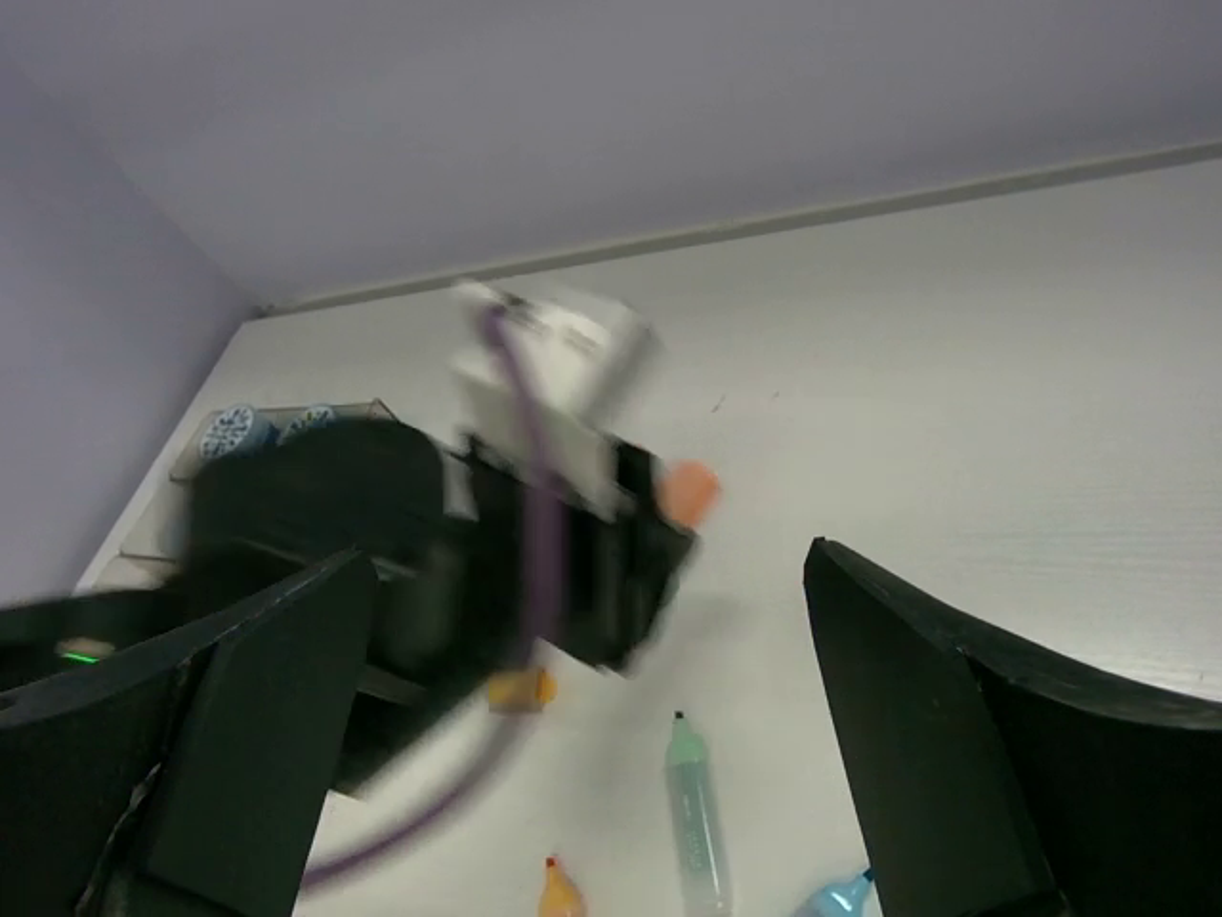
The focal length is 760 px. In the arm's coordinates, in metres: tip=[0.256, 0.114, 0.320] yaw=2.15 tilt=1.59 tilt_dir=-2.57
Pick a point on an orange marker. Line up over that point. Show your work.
Orange marker: at (690, 491)
Going straight down, the gripper lands at: (845, 879)
Offset right in the image ≈ -0.028 m
Offset up in the image ≈ 0.163 m
Image right, in the arm's axes = (cos(yaw), sin(yaw)) = (cos(2.15), sin(2.15)) = (-0.547, 0.837)
Image up, in the arm's axes = (-sin(yaw), cos(yaw)) = (-0.837, -0.547)
Move = offset right × image right + offset up × image up = -0.028 × (-0.547, 0.837) + 0.163 × (-0.837, -0.547) = (-0.121, -0.113) m
New position = tip + move = (0.256, 0.114) + (-0.121, -0.113) = (0.135, 0.001) m
Distance to move = √((-0.121)² + (-0.113)²) = 0.166 m
Lined up to begin with (within 0.02 m)? 0.166 ≥ 0.02, so no
